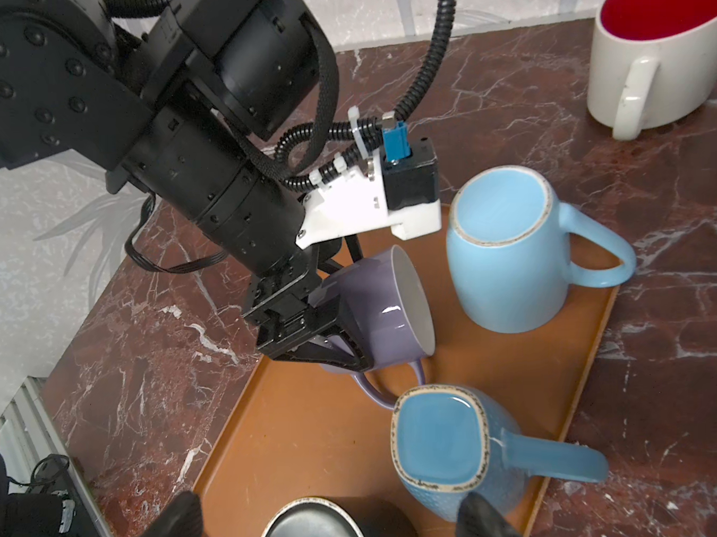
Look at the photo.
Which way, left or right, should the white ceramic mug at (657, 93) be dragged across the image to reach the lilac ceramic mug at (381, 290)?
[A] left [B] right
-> A
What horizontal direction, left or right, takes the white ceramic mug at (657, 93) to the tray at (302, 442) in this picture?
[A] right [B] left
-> B
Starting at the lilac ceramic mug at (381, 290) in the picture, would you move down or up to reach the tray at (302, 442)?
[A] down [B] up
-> A
